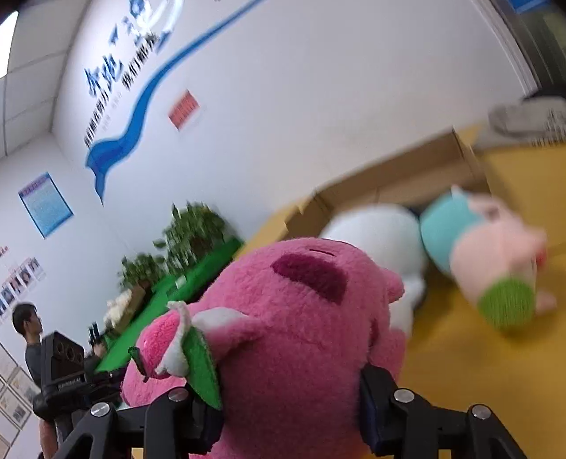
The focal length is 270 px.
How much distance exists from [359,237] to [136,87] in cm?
165.8

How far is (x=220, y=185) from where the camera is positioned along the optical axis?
145.9 centimetres

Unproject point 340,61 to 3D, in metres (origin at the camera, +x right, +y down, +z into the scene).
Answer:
(0.209, -0.652, 0.879)

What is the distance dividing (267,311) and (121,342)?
60.74 inches

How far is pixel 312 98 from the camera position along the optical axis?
101.1 centimetres

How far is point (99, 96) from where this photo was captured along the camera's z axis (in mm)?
1462

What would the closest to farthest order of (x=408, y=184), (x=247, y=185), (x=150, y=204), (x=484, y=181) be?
(x=484, y=181) < (x=408, y=184) < (x=247, y=185) < (x=150, y=204)

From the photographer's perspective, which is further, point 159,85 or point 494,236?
point 159,85

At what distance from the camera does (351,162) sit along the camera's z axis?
109.2cm

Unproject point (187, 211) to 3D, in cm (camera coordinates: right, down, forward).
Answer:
(-56.7, -11.8, 155.5)

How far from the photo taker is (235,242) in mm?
1601

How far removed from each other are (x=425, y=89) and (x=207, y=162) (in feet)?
3.643

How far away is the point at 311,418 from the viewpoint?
0.075 metres

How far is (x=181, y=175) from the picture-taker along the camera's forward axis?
1542 mm

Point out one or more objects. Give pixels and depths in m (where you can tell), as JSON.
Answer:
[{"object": "small strawberry charm", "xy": [173, 346], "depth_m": 0.078}, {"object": "person", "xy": [30, 331]}]

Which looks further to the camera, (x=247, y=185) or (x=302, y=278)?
(x=247, y=185)

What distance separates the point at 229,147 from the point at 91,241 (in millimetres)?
1768

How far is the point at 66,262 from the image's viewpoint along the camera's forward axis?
1.858 m
